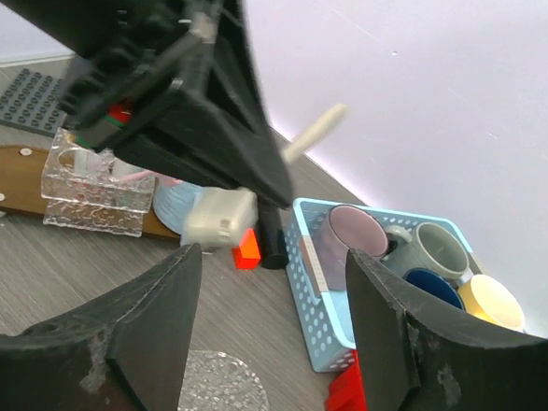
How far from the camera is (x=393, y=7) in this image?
61.7 cm

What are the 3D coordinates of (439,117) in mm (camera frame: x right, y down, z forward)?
(263, -140, 637)

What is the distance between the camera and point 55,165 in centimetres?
38.1

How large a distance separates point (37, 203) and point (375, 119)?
0.52m

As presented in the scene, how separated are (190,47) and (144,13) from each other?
0.02m

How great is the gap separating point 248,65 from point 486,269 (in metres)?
0.65

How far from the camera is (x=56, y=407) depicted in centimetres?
5.8

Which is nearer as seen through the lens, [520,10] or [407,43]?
[520,10]

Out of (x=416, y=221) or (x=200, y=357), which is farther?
(x=416, y=221)

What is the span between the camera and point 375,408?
0.10 metres

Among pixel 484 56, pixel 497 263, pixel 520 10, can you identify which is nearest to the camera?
pixel 520 10

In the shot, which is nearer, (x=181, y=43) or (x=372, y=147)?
(x=181, y=43)

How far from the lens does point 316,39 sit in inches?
27.57

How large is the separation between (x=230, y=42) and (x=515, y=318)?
1.655ft

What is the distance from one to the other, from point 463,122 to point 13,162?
0.62 m

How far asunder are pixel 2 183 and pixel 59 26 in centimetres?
37.5

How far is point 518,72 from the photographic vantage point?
22.03 inches

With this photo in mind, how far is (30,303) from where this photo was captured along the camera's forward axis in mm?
390

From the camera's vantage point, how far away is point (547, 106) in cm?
55.5

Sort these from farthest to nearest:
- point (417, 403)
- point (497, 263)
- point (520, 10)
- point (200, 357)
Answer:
point (497, 263) → point (520, 10) → point (200, 357) → point (417, 403)

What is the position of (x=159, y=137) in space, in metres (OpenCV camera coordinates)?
(-0.046, -0.027, 0.161)

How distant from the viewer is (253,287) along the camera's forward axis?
0.51 meters

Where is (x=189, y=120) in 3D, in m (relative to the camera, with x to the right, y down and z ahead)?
(-0.030, -0.030, 0.144)
